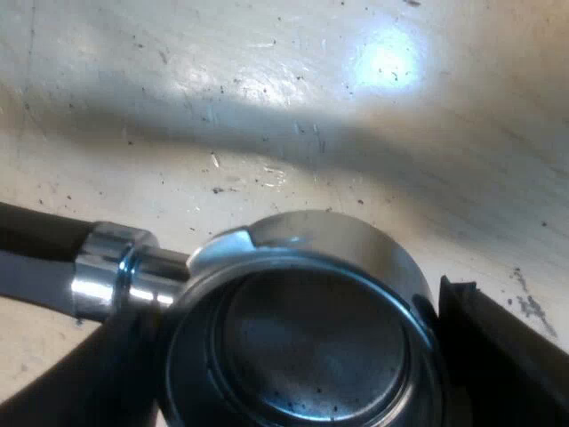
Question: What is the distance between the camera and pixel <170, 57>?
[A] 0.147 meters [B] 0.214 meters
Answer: [B]

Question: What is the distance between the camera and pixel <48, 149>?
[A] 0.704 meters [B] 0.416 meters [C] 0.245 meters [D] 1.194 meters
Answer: [C]

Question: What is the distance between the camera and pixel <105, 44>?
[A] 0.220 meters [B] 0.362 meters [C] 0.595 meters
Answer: [A]

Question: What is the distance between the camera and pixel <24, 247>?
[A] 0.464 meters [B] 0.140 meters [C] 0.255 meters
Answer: [B]

